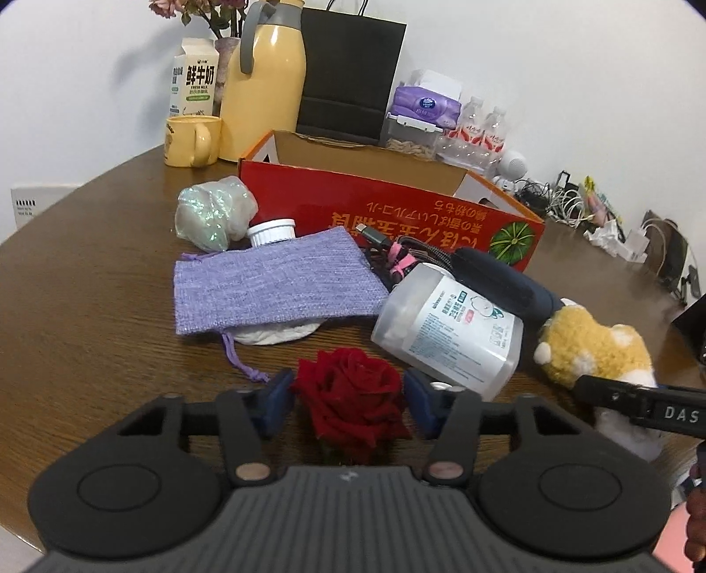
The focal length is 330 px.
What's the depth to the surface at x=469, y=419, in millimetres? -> That's 81 mm.
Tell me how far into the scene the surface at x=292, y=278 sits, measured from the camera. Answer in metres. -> I'd say 0.208 m.
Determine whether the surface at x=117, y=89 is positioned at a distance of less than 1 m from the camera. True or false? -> true
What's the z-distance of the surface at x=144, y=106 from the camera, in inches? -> Estimated at 24.2 in.
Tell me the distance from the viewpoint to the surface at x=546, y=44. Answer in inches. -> Looks like 21.9 in.
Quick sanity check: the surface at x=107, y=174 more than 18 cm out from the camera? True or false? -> true
